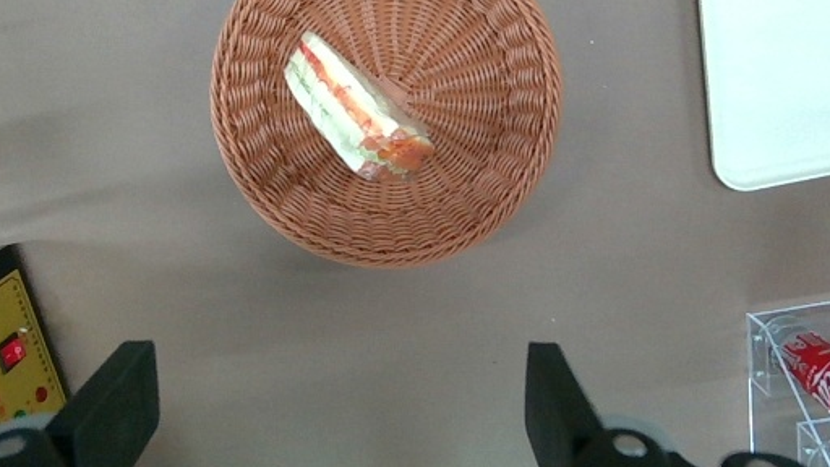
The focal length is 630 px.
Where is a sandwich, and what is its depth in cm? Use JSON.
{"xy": [355, 107], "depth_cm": 47.4}
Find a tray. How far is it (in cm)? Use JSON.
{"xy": [819, 29], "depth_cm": 57.0}
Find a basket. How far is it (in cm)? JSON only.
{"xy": [253, 137], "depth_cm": 55.4}
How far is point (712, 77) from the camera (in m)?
0.578
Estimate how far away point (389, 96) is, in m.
0.562
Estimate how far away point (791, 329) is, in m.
0.618
